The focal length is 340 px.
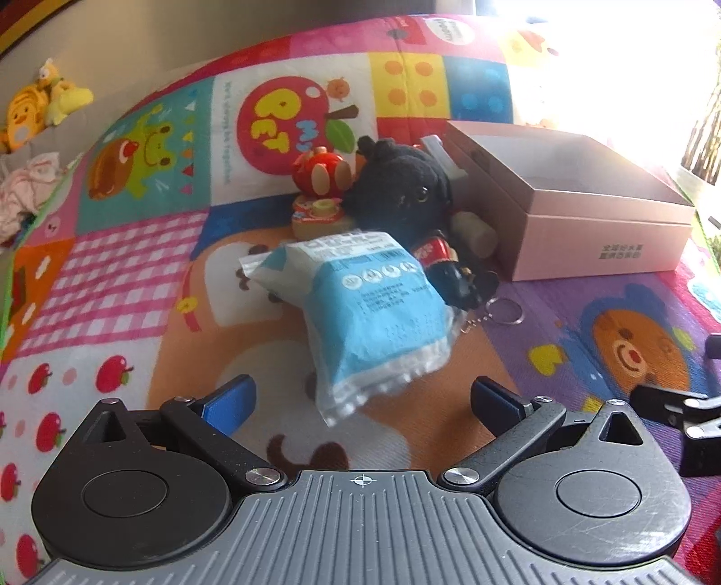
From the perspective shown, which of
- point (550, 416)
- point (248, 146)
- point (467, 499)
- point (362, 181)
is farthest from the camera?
point (248, 146)

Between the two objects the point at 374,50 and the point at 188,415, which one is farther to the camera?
the point at 374,50

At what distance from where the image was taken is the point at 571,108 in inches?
15.35

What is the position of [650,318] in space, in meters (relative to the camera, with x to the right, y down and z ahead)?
(0.212, 0.016, 0.180)

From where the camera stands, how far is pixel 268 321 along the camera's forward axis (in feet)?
0.67

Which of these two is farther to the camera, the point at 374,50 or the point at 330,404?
the point at 374,50

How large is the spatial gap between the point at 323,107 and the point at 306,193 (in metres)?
0.15

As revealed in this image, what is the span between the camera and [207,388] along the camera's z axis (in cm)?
16.6

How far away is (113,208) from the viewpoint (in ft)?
1.05

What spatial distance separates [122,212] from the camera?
0.32 m

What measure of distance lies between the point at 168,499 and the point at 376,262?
0.14 metres

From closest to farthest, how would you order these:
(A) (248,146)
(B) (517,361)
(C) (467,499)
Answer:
1. (C) (467,499)
2. (B) (517,361)
3. (A) (248,146)

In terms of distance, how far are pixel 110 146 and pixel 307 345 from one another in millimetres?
409

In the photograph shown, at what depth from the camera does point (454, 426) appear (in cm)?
14.3

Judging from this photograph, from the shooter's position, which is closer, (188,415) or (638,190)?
(188,415)

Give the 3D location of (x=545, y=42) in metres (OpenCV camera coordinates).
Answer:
(0.304, -0.422, 0.374)

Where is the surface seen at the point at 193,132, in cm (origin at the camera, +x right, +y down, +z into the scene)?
(-20.2, -19.8, 33.4)

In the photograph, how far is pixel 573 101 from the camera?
0.39 meters

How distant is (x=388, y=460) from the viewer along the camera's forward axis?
0.13 meters

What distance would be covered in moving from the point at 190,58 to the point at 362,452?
130.0 centimetres

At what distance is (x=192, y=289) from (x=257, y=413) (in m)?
0.13

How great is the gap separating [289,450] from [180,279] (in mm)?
175

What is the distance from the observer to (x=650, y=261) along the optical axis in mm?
211
